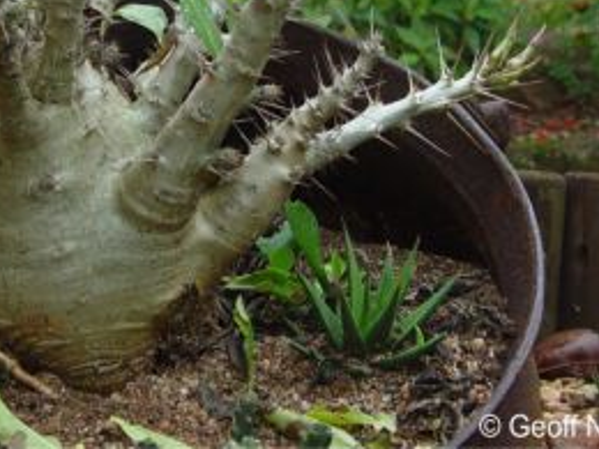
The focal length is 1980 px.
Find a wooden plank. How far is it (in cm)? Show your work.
Position in the image: (588, 252)
Edge pixels: (584, 328), (593, 173)
Size in pixels = sqrt((593 - 584)^2 + (328 - 173)^2) = 155 px
Real size ≈ 10.9 cm
Distance from the camera = focal length * real size / size in pixels = 1980 * 10.9 / 155 = 139.2 cm
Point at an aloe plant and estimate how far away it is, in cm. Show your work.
Position in the image: (346, 291)
Edge pixels: (256, 242), (438, 341)
Size in pixels = sqrt((438 - 256)^2 + (341 - 242)^2) = 207 px
Real size ≈ 12.6 cm
Distance from the camera = focal length * real size / size in pixels = 1980 * 12.6 / 207 = 120.5 cm
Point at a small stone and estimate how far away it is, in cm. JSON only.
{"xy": [572, 355], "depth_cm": 132.6}
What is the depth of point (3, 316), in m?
1.14
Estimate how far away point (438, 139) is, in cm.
121.9
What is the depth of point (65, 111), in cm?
113.4
